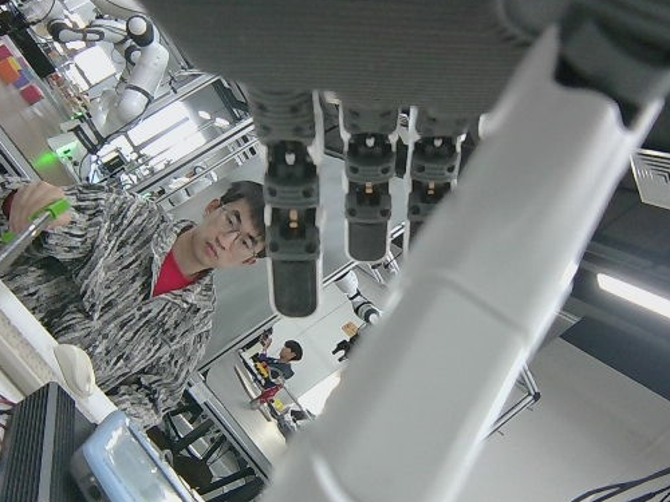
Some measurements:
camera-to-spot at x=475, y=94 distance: 0.09 m
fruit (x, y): not found
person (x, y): x=144, y=301
